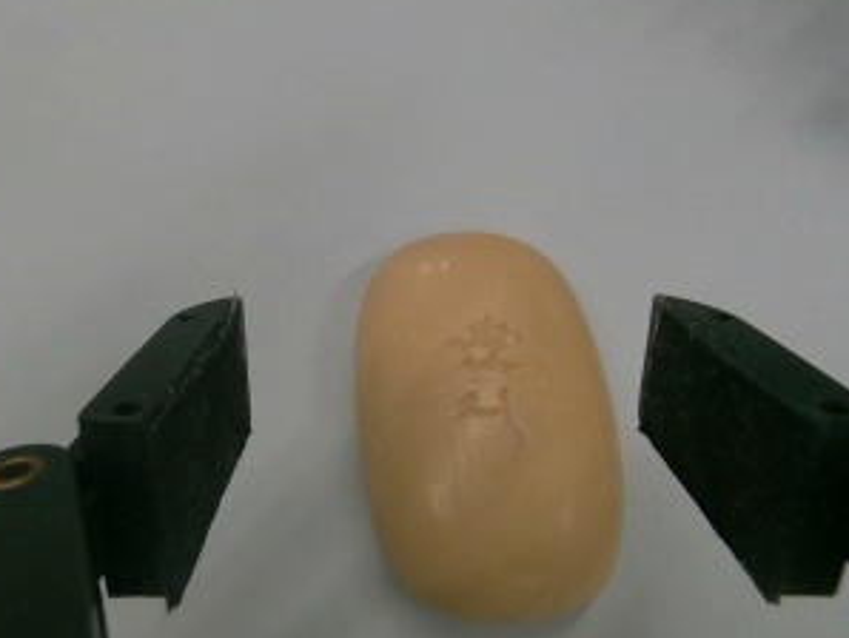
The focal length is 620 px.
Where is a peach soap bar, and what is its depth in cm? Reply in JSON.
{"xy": [485, 422], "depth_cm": 13.2}
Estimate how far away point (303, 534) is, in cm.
14.4
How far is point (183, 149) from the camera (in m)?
0.200
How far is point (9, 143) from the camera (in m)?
0.200
